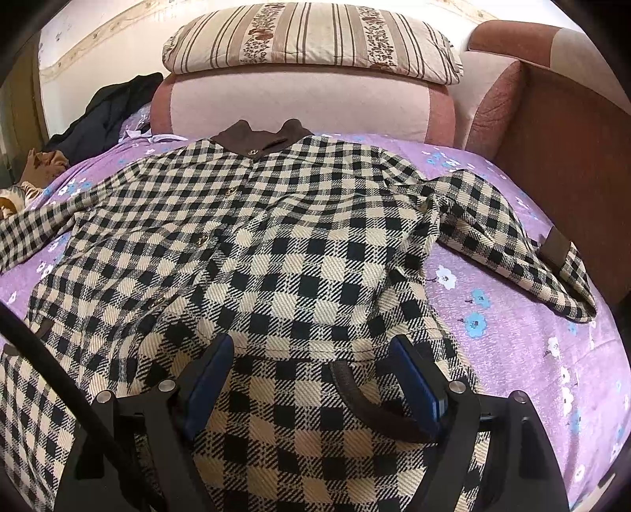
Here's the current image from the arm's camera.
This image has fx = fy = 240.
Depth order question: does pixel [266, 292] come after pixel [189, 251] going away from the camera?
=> no
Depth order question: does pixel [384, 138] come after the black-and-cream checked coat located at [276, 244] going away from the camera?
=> yes
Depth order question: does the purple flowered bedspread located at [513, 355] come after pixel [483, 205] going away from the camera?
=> no
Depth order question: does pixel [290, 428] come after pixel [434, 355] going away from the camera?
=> no
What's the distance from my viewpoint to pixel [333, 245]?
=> 17.3 centimetres
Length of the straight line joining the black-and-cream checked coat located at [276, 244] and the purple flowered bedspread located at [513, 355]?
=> 22.2 centimetres
